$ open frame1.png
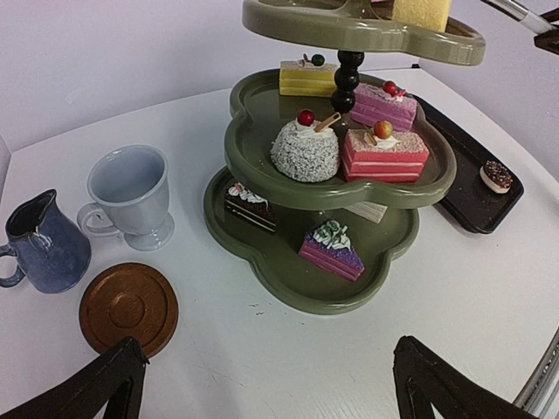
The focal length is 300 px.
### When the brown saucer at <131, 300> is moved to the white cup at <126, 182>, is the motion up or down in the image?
Up.

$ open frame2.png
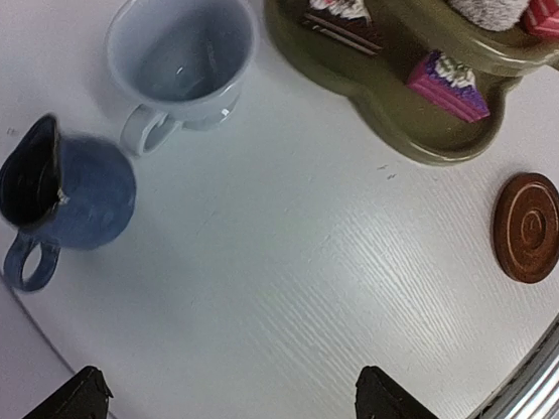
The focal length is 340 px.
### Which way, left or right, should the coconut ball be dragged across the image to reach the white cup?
Left.

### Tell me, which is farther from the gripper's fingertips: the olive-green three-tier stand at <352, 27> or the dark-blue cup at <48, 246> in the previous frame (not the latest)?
The dark-blue cup.

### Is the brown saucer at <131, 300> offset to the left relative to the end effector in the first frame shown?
Yes.

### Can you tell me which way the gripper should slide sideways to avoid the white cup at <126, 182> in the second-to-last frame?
Right.

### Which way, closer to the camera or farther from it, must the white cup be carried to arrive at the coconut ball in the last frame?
Closer.

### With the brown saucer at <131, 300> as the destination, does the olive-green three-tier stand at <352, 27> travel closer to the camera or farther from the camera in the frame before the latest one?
Farther.

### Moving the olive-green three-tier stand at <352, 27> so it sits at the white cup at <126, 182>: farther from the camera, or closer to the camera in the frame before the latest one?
Farther.

